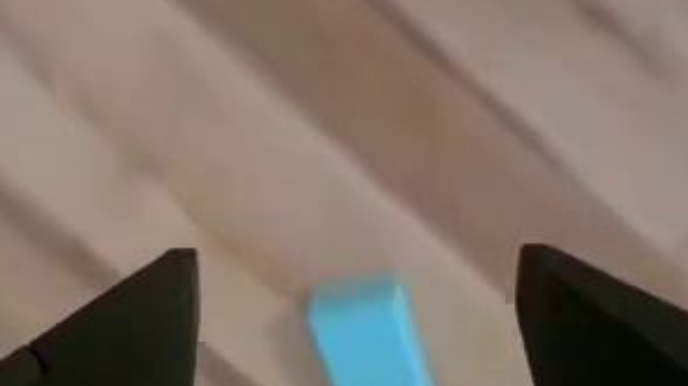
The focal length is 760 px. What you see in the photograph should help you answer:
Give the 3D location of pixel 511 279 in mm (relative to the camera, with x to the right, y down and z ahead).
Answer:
(52, 27, 245)

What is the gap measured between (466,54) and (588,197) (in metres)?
0.057

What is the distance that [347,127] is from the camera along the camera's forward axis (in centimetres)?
23.0

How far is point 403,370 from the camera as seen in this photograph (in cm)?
25.5

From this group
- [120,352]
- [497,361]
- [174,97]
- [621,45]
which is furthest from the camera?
[497,361]

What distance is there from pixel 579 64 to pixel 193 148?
118 millimetres

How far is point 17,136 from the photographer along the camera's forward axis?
0.802 ft

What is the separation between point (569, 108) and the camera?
0.724 feet

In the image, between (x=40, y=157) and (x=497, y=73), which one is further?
(x=40, y=157)

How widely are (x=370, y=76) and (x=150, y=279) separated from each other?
142mm

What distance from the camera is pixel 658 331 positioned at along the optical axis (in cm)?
7.9

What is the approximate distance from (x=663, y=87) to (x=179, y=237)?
0.156m

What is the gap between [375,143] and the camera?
232 millimetres

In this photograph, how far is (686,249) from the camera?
23.5 centimetres

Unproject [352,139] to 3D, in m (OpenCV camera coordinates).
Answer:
(0.002, -0.017, 0.232)

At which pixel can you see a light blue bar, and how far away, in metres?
(377,368), 0.256 metres

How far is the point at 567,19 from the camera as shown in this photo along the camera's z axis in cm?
21.0

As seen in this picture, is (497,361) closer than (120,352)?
No
